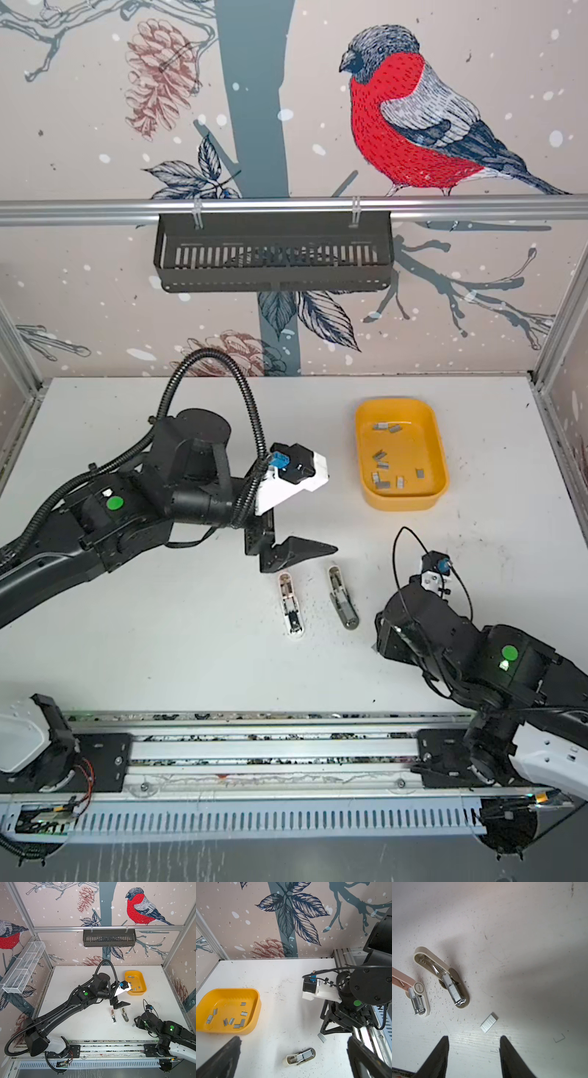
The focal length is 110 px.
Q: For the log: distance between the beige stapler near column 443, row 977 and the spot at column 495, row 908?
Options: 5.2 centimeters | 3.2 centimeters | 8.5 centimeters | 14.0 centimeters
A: 14.0 centimeters
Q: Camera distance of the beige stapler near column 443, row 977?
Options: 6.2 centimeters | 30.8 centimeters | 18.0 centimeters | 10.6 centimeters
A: 18.0 centimeters
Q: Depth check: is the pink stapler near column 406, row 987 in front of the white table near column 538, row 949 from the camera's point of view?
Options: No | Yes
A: No
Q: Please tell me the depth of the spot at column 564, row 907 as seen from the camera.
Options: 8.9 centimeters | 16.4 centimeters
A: 16.4 centimeters
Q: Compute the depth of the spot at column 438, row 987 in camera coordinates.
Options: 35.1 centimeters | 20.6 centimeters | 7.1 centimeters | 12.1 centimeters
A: 20.6 centimeters
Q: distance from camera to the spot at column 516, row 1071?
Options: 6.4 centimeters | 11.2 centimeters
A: 6.4 centimeters
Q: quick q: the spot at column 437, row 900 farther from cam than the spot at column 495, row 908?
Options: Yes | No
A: Yes
